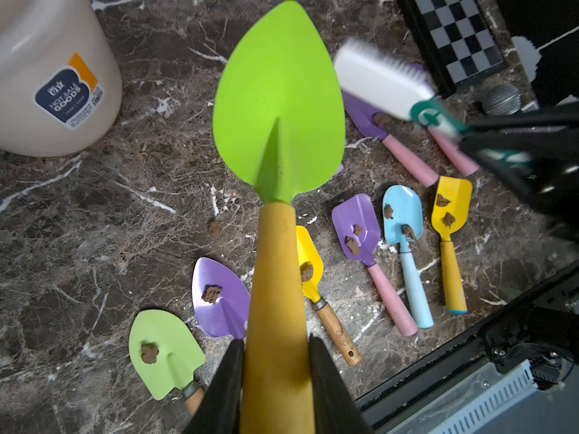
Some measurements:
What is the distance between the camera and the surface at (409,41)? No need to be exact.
18 inches
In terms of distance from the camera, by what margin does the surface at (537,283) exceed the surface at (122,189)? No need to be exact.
7 inches
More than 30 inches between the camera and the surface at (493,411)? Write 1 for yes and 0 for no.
0
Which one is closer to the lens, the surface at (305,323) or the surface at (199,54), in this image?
the surface at (305,323)
